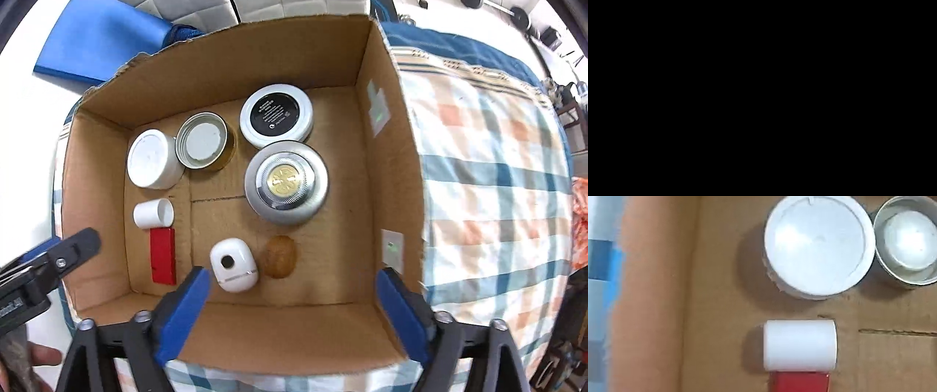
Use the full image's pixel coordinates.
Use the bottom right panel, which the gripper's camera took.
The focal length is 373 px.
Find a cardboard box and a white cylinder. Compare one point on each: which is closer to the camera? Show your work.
Cardboard box: at (661, 271), depth ≈ 18.2 cm
White cylinder: at (799, 337), depth ≈ 22.1 cm
Compare the depths: 18.2 < 22.1
Closer to the camera: cardboard box
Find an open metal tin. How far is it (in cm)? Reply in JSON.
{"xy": [915, 247], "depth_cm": 24.2}
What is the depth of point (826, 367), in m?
0.23
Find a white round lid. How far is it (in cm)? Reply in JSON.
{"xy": [819, 241], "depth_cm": 21.6}
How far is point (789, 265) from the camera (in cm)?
21.2
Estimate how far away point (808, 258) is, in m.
0.21
